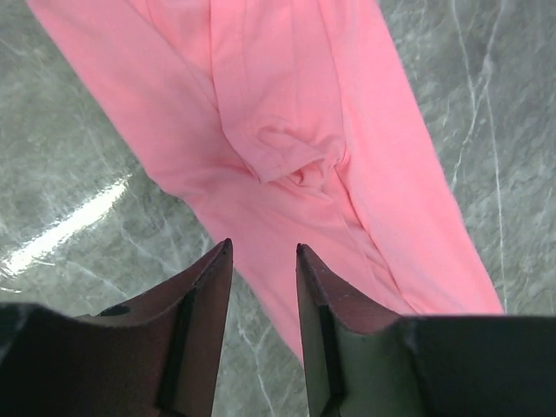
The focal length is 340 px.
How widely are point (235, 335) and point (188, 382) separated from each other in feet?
0.656

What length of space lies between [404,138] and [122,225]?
243 millimetres

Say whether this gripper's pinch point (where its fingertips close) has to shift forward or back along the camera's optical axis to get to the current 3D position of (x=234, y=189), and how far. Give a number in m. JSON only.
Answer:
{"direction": "forward", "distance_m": 0.108}

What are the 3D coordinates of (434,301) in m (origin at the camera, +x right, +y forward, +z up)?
(0.159, 0.340, -0.092)

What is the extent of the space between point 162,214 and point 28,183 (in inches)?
3.27

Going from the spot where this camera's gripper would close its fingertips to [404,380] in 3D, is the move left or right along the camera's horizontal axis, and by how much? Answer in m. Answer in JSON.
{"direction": "right", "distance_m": 0.018}

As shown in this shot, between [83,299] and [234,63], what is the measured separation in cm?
19.4

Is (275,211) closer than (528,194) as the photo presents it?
Yes

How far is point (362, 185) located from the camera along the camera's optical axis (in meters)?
0.295

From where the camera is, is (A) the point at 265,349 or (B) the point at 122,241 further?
(A) the point at 265,349

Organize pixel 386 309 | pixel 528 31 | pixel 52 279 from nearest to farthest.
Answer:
pixel 386 309 → pixel 52 279 → pixel 528 31

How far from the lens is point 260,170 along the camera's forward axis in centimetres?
23.5

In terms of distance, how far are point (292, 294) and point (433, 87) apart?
22.8 centimetres

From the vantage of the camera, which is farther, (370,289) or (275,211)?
(370,289)

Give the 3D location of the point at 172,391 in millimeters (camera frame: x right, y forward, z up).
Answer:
(-22, 70, -38)

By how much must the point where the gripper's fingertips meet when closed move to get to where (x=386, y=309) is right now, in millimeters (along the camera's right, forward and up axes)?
(32, -69, -6)

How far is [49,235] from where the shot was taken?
21.9 cm

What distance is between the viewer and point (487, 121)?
0.339 meters

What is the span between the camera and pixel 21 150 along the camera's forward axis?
209 millimetres

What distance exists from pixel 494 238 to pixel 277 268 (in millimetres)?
250

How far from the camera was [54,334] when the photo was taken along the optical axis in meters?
0.038

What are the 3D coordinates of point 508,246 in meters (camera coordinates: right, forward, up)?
(0.256, 0.372, -0.039)

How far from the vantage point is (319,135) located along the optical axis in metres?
0.274

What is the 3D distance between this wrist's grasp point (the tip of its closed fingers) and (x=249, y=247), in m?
0.119

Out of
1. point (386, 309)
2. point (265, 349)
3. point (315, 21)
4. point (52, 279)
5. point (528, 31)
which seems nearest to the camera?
point (386, 309)

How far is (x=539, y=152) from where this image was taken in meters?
0.371

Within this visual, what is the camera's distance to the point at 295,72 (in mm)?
261
